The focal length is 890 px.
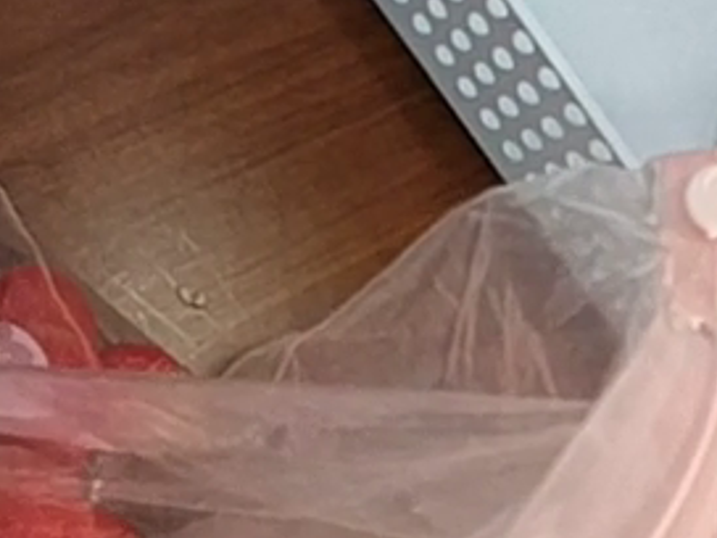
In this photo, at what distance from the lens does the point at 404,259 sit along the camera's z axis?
325mm

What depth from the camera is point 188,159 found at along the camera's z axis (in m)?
0.31

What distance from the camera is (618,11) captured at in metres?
0.38

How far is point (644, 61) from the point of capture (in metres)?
0.38

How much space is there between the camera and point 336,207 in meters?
0.33

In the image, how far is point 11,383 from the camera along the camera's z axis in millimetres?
240

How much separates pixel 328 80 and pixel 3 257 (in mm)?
136

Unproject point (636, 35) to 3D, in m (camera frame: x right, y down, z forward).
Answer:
(0.126, -0.108, 0.384)

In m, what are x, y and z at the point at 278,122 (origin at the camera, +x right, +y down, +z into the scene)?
(-0.030, -0.053, 0.323)

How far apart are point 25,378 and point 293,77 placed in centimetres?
15.1

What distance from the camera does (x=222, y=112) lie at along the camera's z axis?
316mm

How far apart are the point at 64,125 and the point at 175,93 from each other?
0.04 metres

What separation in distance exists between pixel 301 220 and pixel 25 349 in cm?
11.2

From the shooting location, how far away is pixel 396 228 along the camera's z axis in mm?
332

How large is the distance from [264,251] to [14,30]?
121mm

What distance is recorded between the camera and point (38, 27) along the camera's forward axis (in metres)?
0.30

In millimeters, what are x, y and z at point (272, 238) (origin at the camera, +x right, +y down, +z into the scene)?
(-30, -11, 315)
